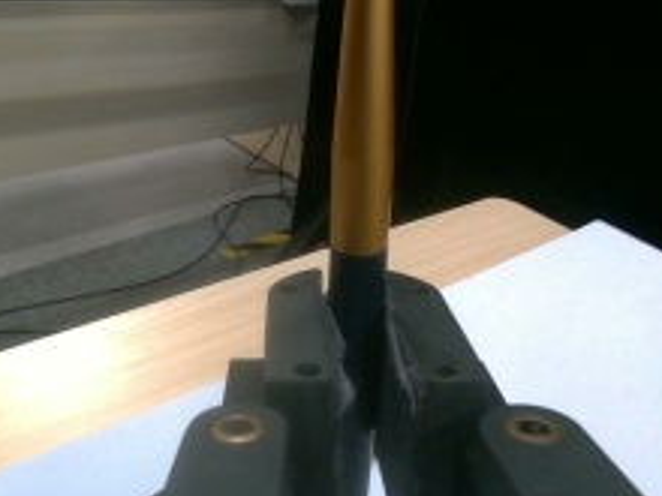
Question: How much further from the lens than the surface at x=73, y=166 is the surface at x=263, y=52?
A: 0.64 metres B: 0.26 metres C: 0.41 metres
Answer: B: 0.26 metres

Question: Quick one: the surface at x=410, y=76 or the surface at x=248, y=97, which is farther out from the camera?
A: the surface at x=248, y=97 B: the surface at x=410, y=76
Answer: A: the surface at x=248, y=97

Question: So how far away from us is the surface at x=55, y=88 in this picture?
A: 1.35 metres B: 2.86 metres C: 0.30 metres D: 0.64 metres
Answer: A: 1.35 metres

Question: In the actual world, the surface at x=248, y=97 is how far from the surface at x=55, y=88?
A: 0.55 metres B: 0.81 metres
Answer: A: 0.55 metres

Question: Depth reading at the surface at x=136, y=251?
A: 1.70 metres B: 0.78 metres
Answer: A: 1.70 metres

Question: Is the surface at x=203, y=172 more than 3 metres from where the picture was taken?
A: Yes B: No
Answer: B: No

